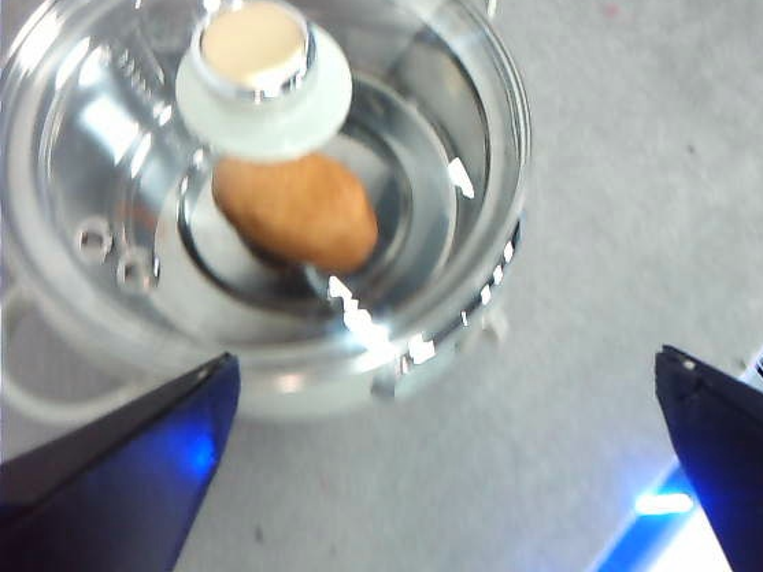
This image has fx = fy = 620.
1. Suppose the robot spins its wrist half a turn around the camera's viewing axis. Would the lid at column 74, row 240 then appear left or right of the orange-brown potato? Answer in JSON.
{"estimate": "right"}
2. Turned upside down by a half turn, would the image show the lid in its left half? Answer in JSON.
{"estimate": "no"}
